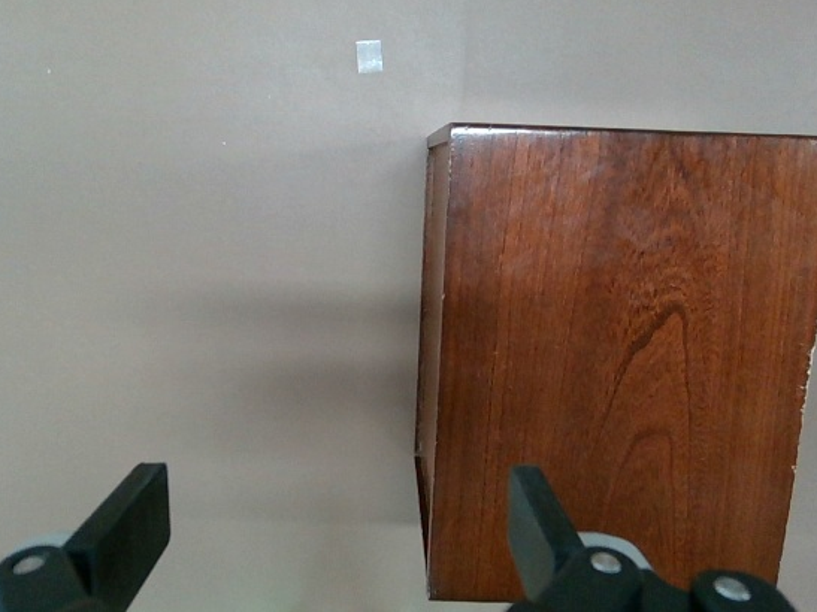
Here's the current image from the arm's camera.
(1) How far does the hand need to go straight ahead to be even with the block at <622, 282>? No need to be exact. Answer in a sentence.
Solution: The approach-axis offset between the TCP and the block at <622, 282> is 22 cm.
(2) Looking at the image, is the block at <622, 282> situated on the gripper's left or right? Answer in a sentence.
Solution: To center on the block at <622, 282>, the arm must translate right.
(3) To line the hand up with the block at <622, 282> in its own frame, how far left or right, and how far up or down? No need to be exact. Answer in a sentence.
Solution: To line the gripper up with the block at <622, 282> in its own frame, it should move 17 cm right and 3 cm up.
